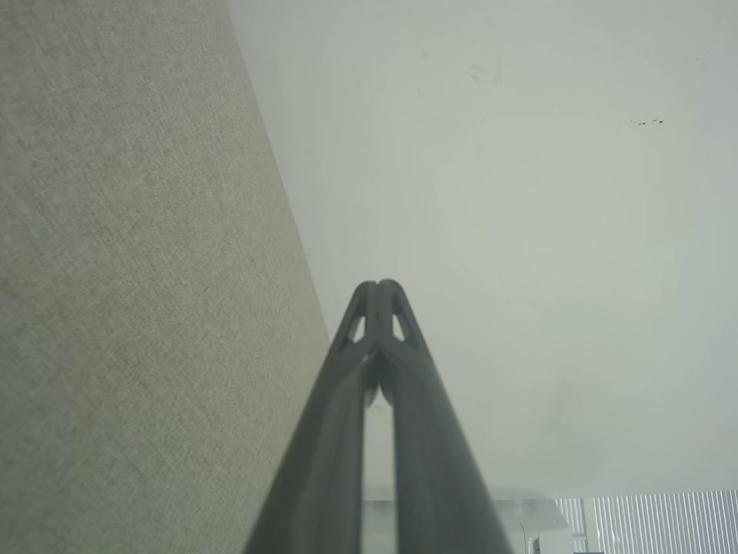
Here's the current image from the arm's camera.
Order the point at (560, 359) and the point at (593, 31) by distance to the camera: which is closest?
Answer: The point at (593, 31).
Who is nearer to the camera, the point at (442, 246) or the point at (5, 43)?
Answer: The point at (5, 43).
Straight-line distance, the point at (5, 43) to the point at (560, 359)?
Answer: 36.3 inches.
What is the depth value of the point at (606, 37)?
Answer: 18.3 inches.
Is the gap between the camera and the point at (493, 157) smaller than 13 inches? (Y/N)
Answer: N.
